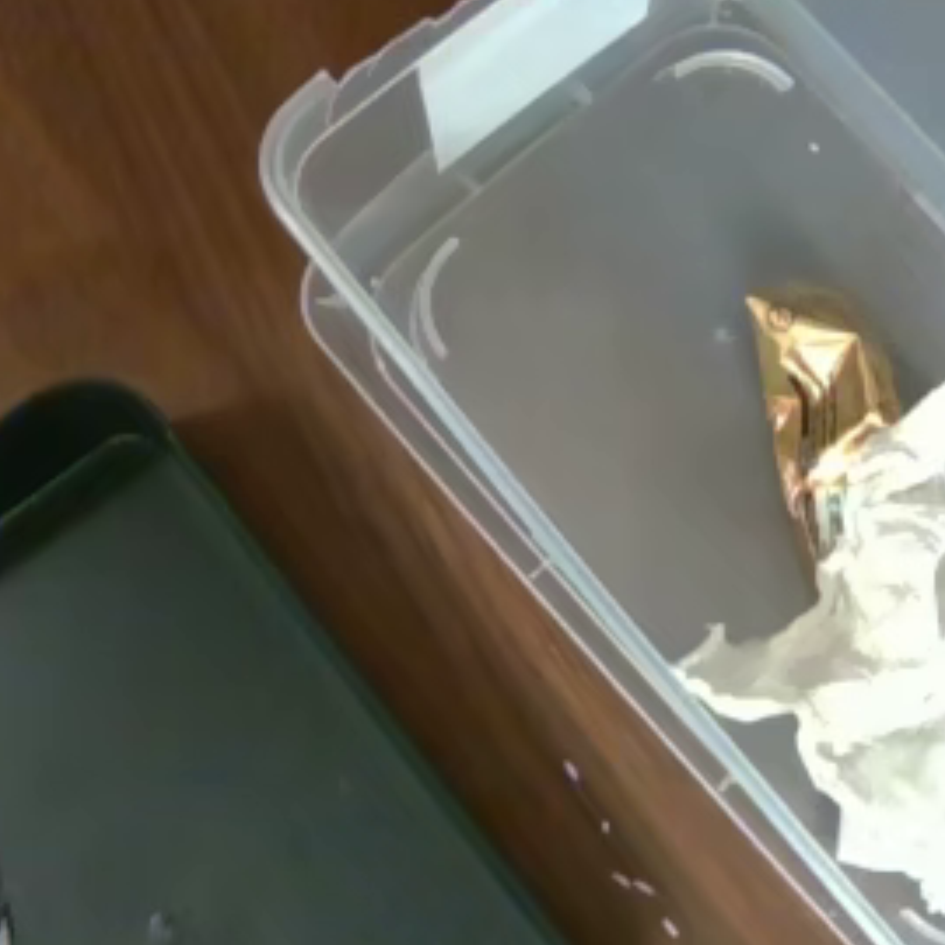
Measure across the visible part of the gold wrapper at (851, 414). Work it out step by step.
True span ≈ 3.8 cm
Edges: (770, 431), (897, 405)
Span in pixels = √((897 − 770)² + (431 − 405)²) = 130 px
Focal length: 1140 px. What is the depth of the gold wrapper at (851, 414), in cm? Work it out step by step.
Distance from the camera = focal length × true span ÷ span in pixels = 1140 × 3.8 ÷ 130 = 33.3 cm
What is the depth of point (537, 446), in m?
0.35
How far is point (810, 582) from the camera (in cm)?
35.2
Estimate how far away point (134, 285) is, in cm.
35.4
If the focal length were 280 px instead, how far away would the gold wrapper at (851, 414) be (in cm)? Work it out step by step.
Distance from the camera = focal length × true span ÷ span in pixels = 280 × 3.8 ÷ 130 = 8.2 cm
